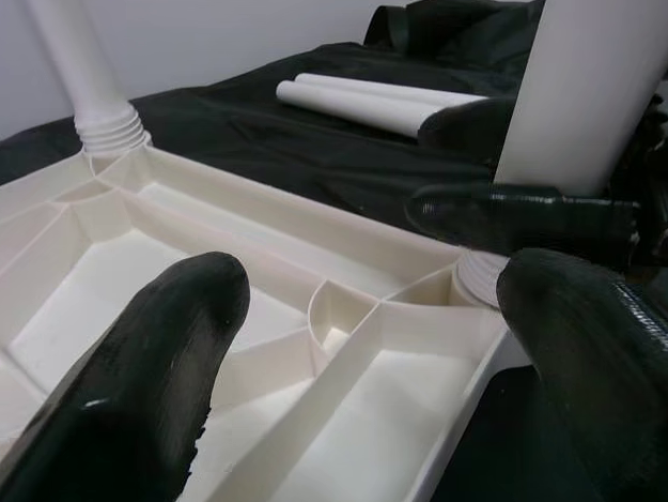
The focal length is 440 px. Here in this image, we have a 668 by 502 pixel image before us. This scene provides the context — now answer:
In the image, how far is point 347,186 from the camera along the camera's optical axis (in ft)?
1.085

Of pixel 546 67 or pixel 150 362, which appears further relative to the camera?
pixel 546 67

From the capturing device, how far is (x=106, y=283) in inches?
9.74

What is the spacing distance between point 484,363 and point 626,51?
0.359ft

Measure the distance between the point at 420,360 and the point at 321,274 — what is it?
0.061 m

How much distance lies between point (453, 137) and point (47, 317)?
0.227 meters

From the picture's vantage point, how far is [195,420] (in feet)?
0.241

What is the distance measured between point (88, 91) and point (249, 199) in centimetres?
13.5

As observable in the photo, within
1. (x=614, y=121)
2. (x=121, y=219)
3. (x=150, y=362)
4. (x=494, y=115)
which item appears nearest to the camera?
(x=150, y=362)

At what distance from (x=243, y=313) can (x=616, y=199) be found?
119mm

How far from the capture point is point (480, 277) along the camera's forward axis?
0.174 meters

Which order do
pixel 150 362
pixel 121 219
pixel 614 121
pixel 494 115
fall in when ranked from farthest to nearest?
pixel 121 219
pixel 494 115
pixel 614 121
pixel 150 362

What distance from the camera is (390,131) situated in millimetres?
402

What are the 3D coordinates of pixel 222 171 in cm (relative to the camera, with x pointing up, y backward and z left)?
(5.1, -27.9, 7.1)

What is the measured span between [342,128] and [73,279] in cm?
27.6

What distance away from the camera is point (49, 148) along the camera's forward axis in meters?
0.405

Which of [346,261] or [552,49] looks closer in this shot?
[552,49]

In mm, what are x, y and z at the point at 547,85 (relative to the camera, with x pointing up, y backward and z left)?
(52, -135, -68)

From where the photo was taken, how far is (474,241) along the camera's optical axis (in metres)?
0.161

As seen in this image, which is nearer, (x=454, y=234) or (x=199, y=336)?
(x=199, y=336)

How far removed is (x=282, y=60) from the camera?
2.001 ft

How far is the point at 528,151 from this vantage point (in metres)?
0.146

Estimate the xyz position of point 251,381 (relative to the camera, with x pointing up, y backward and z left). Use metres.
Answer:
(-0.053, -0.177, 0.033)
